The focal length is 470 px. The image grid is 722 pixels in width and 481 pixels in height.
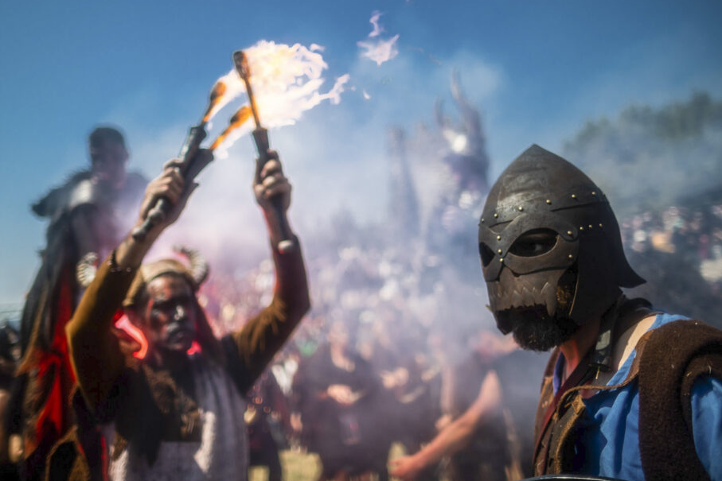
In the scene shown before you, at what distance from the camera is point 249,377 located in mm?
3767

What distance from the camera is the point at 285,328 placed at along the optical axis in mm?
3693

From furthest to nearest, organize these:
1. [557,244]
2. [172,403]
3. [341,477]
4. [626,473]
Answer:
[341,477] → [172,403] → [557,244] → [626,473]

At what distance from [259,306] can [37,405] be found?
2198mm

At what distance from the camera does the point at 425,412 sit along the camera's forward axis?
16.7ft

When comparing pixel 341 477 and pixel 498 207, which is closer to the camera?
pixel 498 207

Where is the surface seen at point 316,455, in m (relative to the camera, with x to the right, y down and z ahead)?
(-0.48, 2.32, 5.09)

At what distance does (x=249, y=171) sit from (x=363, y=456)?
129 inches

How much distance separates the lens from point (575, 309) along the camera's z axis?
184 centimetres

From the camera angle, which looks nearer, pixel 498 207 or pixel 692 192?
pixel 498 207

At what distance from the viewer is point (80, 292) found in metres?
4.47

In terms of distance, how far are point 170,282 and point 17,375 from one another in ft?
6.18

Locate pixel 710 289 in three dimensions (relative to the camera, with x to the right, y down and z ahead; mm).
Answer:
(3690, 521, 4924)

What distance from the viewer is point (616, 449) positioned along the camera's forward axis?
156 cm

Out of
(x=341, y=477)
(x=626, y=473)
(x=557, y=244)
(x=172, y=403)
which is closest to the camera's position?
(x=626, y=473)

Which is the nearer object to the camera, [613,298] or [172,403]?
[613,298]

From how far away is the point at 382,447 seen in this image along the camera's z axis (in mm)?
5000

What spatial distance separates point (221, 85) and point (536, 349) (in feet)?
10.3

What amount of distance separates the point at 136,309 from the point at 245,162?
6.84ft

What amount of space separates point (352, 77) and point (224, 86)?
1234 millimetres

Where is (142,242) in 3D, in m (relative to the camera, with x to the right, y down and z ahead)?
(-1.45, 0.02, 3.16)

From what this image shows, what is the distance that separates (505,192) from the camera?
6.68ft

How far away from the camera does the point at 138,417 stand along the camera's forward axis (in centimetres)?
332
